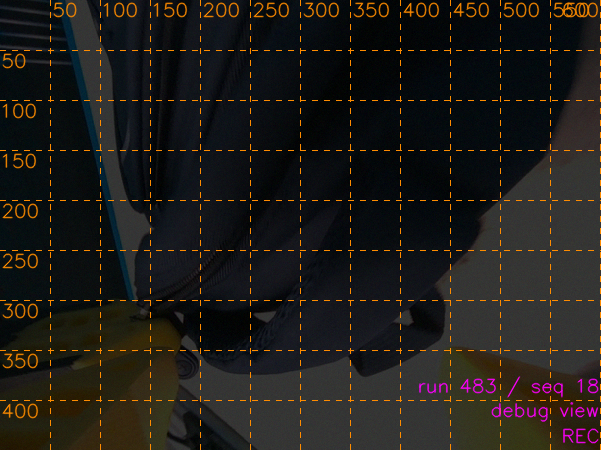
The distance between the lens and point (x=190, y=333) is 6.3 inches.
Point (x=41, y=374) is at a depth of 5.2 inches.
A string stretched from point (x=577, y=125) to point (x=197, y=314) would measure 6.4 inches.
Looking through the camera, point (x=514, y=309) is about 6.0 inches away.
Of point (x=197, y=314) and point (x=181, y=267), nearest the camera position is point (x=181, y=267).
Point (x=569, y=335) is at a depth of 5.5 inches.
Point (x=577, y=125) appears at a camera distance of 4.9 inches.
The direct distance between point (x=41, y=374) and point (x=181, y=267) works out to 2.7 inches.
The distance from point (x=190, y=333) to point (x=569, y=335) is 6.0 inches.
